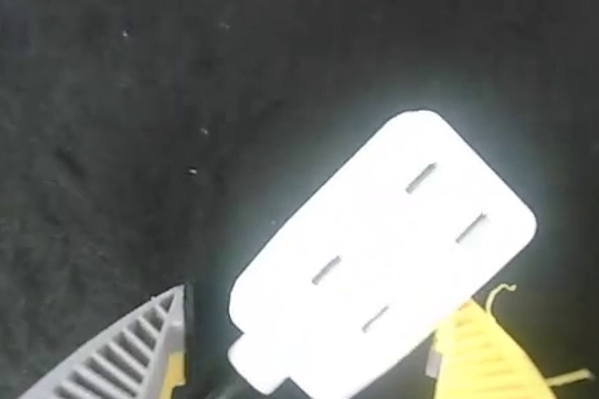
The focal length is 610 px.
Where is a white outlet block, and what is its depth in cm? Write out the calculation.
Pixel: (416, 222)
Edges: (250, 382), (481, 159)
Size in pixels = √((481 - 250)² + (382 - 159)²) = 321 px
Actual size ≈ 5.7 cm
Distance = focal length · actual size / size in pixels = 610 · 5.7 / 321 = 10.8 cm
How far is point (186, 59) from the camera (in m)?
0.120
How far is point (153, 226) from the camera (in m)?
0.122
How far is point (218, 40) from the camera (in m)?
0.120
